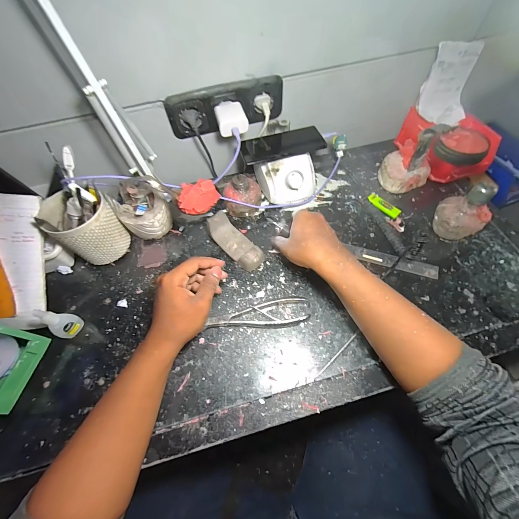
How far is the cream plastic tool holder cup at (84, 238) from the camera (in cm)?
44.6
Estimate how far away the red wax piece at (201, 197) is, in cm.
40.9
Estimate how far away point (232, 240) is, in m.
0.45
